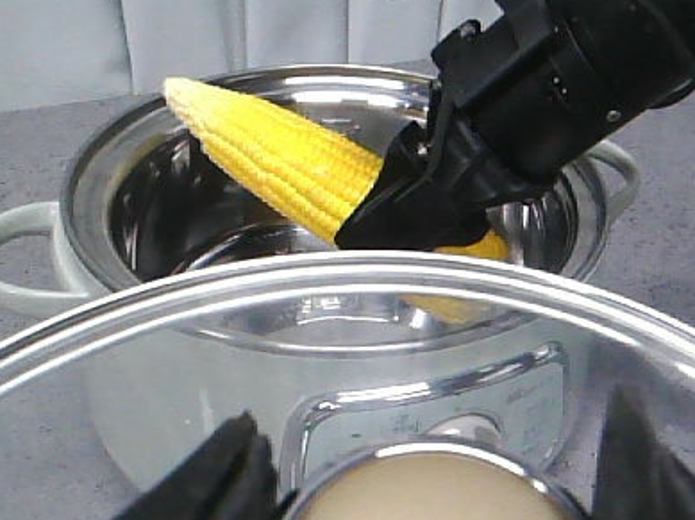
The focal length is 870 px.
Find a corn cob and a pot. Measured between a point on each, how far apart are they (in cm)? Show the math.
Corn cob: at (292, 161), depth: about 39.7 cm
Pot: at (354, 367), depth: about 30.0 cm
Offset in the image plane: about 9.3 cm
Depth offset = 39.7 - 30.0 = 9.7 cm
Distance = sqrt(offset in the image plane^2 + depth offset^2) = sqrt(9.3^2 + 9.7^2) = 13.4 cm
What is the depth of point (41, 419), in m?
0.44
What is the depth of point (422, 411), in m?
0.31
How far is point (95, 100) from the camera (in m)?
0.71
